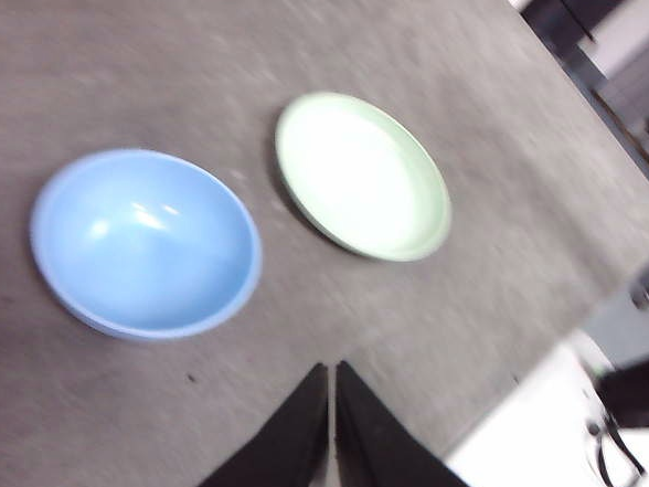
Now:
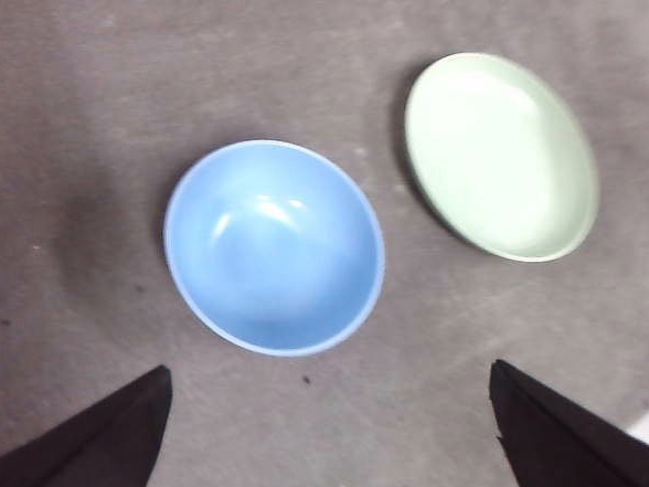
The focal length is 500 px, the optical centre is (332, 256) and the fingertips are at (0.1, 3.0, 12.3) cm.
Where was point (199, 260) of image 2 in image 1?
[72, 261]
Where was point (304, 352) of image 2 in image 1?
[182, 333]
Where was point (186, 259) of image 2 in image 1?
[57, 258]
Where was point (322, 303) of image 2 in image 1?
[202, 298]
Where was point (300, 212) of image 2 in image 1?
[176, 219]
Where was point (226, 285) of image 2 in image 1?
[100, 283]
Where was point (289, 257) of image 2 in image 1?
[166, 261]
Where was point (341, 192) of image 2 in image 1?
[216, 197]
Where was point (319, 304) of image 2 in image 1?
[199, 299]
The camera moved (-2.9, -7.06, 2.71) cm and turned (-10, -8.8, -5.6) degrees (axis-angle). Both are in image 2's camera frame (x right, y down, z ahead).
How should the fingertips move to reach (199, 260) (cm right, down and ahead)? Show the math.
In image 1: (72, 261)
Lens distortion: small
Corrected for the turn = (72, 261) rotated by (10, 8.8, 5.6) degrees = (164, 155)
Disparity in y = 155 - 260 = -105 px
Pixels from centre = 155 - 256 = -101 px
Depth = (focal length · move down - pixels from centre · move ahead) / disparity = (500 · (-7.06) - (-101) · 2.71) / (-105) = (-3530 - (-273.71)) / (-105) = -3256.29 / (-105) = 31.0 cm
Right of the camera = (x - centre x) · depth / focal length = (199 - 332) · 31.0 / 500 = -8.2 cm
Down from the camera = (y - centre y) · depth / focal length = (260 - 256) · 31.0 / 500 = 0.2 cm
Offset = (right, down, depth) - fingertips = (-8.2, 0.2, 31.0) - (0.1, 3.0, 12.3) = (-8.3, -2.8, 18.7) cm
Between the fingers? no
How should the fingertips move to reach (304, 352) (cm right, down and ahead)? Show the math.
In image 1: (182, 333)
Lens distortion: small
Corrected for the turn = (182, 333) rotated by (10, 8.8, 5.6) degrees = (261, 233)
Disparity in y = 233 - 352 = -119 px
Pixels from centre = 233 - 256 = -23 px
Depth = (focal length · move down - pixels from centre · move ahead) / disparity = (500 · (-7.06) - (-23) · 2.71) / (-119) = (-3530 - (-62.33)) / (-119) = -3467.67 / (-119) = 29.1 cm
Right of the camera = (x - centre x) · depth / focal length = (304 - 332) · 29.1 / 500 = -1.6 cm
Down from the camera = (y - centre y) · depth / focal length = (352 - 256) · 29.1 / 500 = 5.6 cm
Offset = (right, down, depth) - fingertips = (-1.6, 5.6, 29.1) - (0.1, 3.0, 12.3) = (-1.7, 2.6, 16.8) cm
Between the fingers? no
